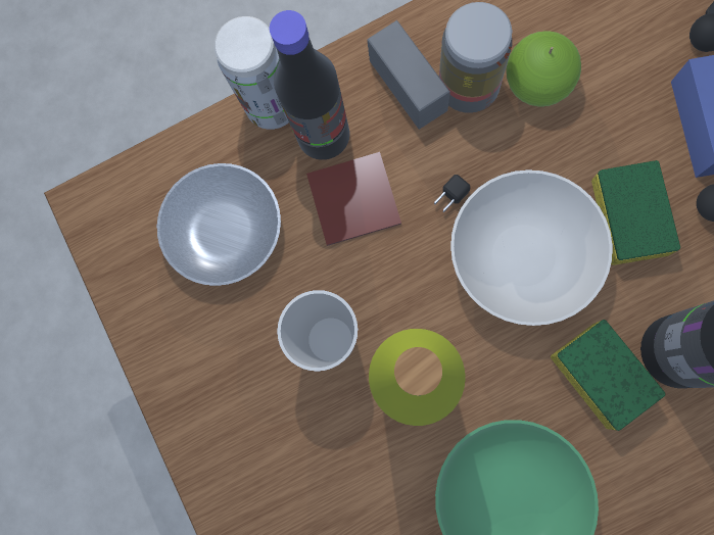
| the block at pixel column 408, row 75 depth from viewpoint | 733 mm |
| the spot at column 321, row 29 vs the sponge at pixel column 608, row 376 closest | The sponge at pixel column 608, row 376 |
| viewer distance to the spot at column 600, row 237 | 699 mm |
